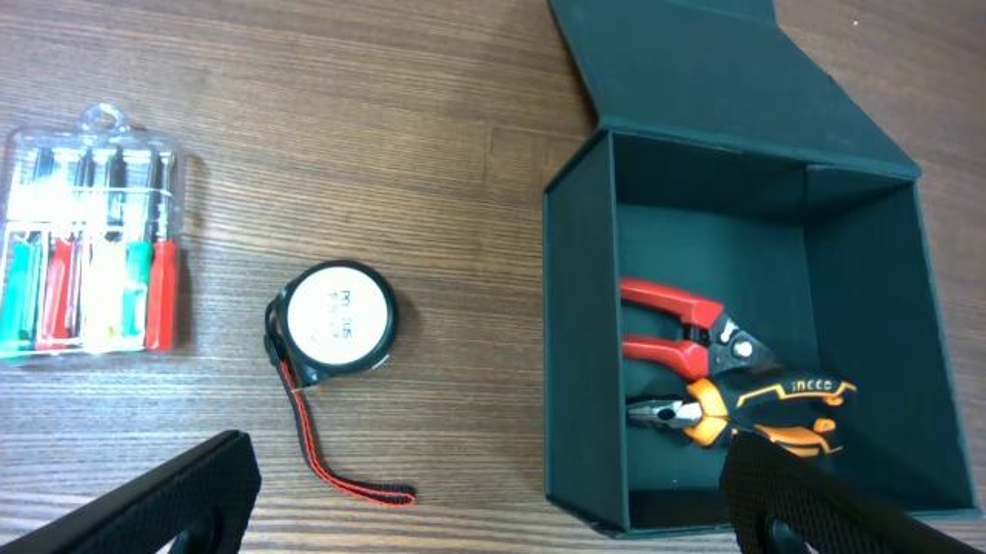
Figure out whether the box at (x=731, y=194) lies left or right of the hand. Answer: right
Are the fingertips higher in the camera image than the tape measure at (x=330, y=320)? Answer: no
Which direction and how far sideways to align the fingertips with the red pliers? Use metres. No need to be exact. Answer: right by 0.13
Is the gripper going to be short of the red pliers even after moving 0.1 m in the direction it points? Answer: yes
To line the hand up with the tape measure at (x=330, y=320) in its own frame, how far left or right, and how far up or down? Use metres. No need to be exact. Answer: left by 0.07, down by 0.04
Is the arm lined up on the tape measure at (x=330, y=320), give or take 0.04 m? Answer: no
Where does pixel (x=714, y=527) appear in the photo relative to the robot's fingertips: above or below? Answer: below
